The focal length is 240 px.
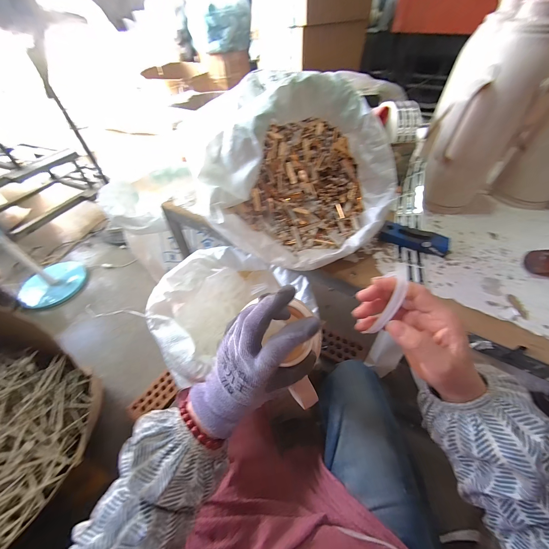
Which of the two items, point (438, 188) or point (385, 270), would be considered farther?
point (438, 188)

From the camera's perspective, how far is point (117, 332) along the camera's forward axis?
3.983ft

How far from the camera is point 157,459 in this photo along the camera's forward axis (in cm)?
21.7

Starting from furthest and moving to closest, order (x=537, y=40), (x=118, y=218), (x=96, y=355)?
(x=96, y=355) > (x=118, y=218) > (x=537, y=40)

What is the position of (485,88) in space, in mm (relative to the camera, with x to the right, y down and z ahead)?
(388, -342, 436)

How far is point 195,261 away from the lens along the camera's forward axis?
593 mm

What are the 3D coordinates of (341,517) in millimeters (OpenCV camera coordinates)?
(108, 390, 380)

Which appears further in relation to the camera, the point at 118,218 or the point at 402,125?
the point at 118,218

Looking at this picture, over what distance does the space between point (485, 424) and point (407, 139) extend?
648mm

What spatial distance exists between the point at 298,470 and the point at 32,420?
28.59 inches

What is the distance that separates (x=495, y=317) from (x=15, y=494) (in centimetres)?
114.8

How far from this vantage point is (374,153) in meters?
0.46

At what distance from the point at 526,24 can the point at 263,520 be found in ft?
3.00

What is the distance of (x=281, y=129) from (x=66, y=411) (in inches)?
39.76

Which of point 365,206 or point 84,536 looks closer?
point 84,536

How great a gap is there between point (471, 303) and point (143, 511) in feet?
1.79

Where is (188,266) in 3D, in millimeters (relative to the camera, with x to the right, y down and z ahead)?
(-213, -20, 586)

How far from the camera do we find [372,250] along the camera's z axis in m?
0.53

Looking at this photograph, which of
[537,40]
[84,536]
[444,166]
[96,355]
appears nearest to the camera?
[84,536]

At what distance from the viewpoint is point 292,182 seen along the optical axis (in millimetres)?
564

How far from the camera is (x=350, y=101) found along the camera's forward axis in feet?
1.43

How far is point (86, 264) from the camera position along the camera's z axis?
153.4 cm

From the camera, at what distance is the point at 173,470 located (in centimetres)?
20.8
